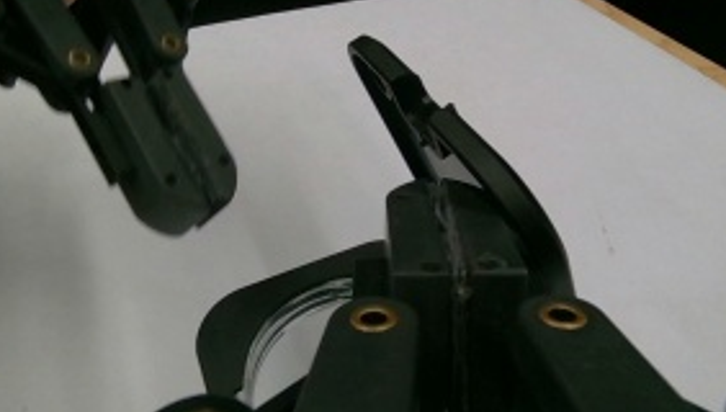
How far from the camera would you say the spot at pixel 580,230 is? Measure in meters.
The depth is 0.290 m.

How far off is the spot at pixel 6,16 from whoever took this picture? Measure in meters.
It's 0.150 m away.

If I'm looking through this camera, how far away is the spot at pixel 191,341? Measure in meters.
0.250 m.

